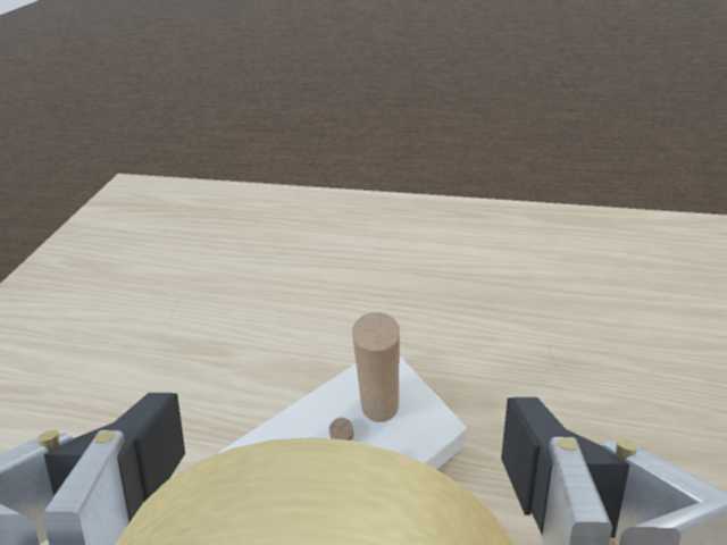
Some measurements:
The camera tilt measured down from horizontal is 45 deg.
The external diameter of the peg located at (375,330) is 2.1 cm.
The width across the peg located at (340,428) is 1.2 cm.
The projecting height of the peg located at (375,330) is 6.6 cm.
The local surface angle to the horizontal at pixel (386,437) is 0 deg.
